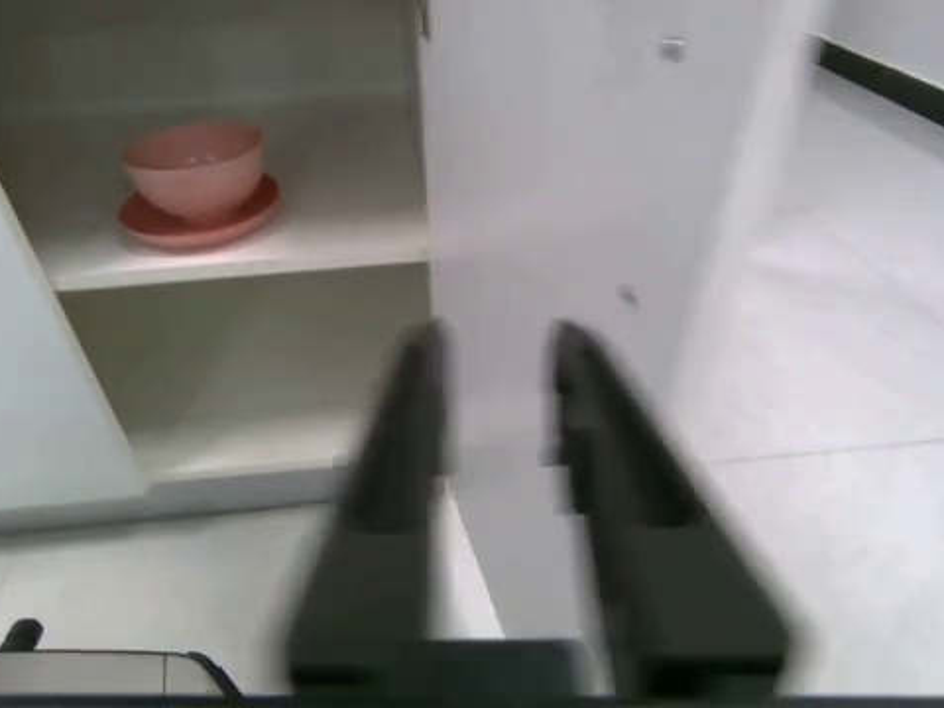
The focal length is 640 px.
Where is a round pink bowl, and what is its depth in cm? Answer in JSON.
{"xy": [211, 187], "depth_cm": 63.6}
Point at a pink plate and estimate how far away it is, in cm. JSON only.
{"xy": [164, 233], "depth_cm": 64.9}
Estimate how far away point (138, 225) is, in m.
0.657
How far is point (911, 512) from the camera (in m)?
0.877
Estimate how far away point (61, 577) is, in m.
0.821
